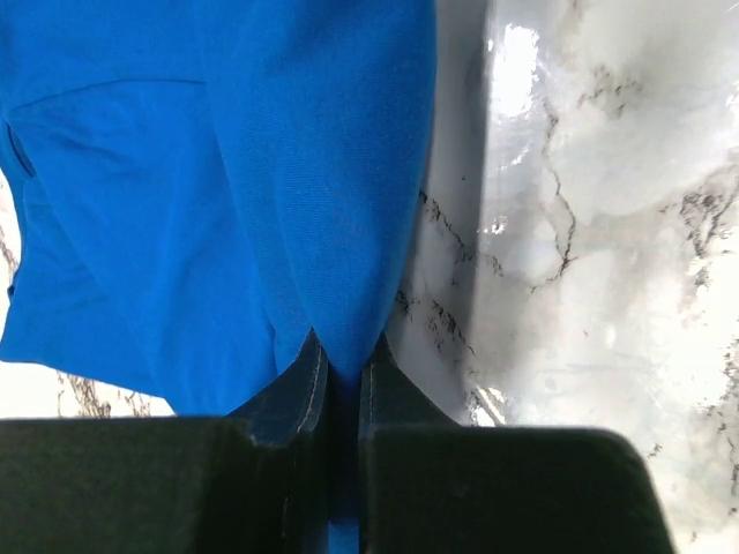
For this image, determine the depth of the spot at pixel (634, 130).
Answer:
The depth is 0.131m.
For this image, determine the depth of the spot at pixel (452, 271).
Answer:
The depth is 0.161m.
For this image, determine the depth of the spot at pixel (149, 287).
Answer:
The depth is 0.202m.
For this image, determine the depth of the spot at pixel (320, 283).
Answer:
The depth is 0.111m.
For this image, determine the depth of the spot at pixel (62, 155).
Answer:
The depth is 0.212m.
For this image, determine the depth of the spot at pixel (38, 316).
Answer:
The depth is 0.236m.
